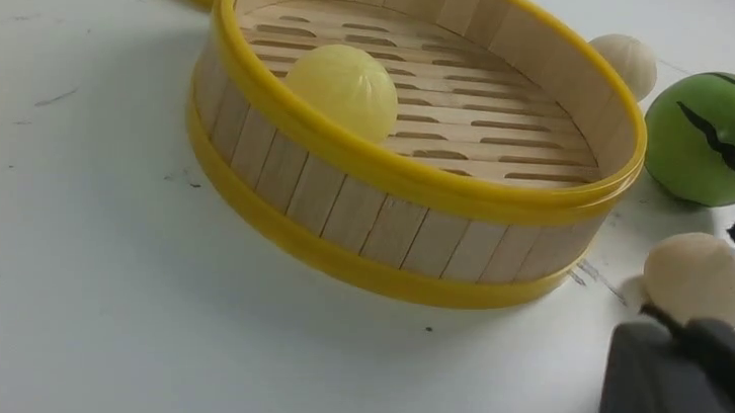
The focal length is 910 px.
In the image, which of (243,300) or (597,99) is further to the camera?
(597,99)

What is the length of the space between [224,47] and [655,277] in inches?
9.16

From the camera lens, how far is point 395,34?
51.9cm

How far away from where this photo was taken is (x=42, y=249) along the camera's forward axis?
1.143 ft

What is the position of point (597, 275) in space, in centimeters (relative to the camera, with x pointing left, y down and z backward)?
(-11.4, 3.4, -46.5)

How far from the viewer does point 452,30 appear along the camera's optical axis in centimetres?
54.0

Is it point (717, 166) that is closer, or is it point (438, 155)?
point (438, 155)

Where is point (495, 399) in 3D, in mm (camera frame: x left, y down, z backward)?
(-51, 77, -376)

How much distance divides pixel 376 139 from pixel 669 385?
0.312 metres

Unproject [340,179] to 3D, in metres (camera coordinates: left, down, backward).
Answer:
(0.011, -0.011, -0.369)

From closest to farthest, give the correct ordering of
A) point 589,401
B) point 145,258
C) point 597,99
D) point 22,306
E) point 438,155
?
point 22,306 → point 145,258 → point 589,401 → point 438,155 → point 597,99

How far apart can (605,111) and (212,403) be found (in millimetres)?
268

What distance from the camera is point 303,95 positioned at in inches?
15.65

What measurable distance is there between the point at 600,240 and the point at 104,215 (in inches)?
10.17

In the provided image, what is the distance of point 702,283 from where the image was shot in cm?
43.7

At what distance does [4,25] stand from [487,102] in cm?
25.5

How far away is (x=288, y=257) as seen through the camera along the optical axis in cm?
39.5

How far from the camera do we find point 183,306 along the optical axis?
353 millimetres

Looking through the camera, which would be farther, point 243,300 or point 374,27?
point 374,27

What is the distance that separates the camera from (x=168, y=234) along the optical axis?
0.380 metres

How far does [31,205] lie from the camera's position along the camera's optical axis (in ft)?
1.192

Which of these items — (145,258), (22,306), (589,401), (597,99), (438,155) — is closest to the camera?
(22,306)

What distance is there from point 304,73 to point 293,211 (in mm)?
64
